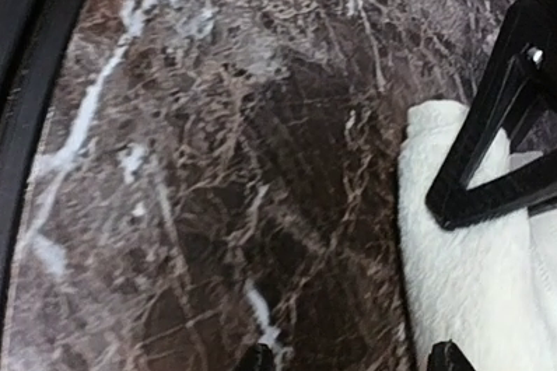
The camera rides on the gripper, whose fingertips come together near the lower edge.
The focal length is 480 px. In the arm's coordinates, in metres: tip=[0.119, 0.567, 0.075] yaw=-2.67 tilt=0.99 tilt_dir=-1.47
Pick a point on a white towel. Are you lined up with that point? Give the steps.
White towel: pixel (508, 287)
Where the gripper would land if it went straight down: (264, 354)
Error right in the image ≈ 0.064 m
Error up in the image ≈ 0.020 m
Image right, in the arm's axes = (cos(yaw), sin(yaw)) = (cos(-2.67), sin(-2.67)) = (-0.891, -0.454)
Image up, in the arm's axes = (-sin(yaw), cos(yaw)) = (0.454, -0.891)
Move = error right × image right + error up × image up = 0.064 × (-0.891, -0.454) + 0.020 × (0.454, -0.891) = (-0.048, -0.047) m
Target = tip + move = (0.119, 0.567) + (-0.048, -0.047) = (0.071, 0.520) m
Length of the move = √((-0.048)² + (-0.047)²) = 0.067 m
Lined up (within 0.02 m)? 0.067 ≥ 0.02, so no
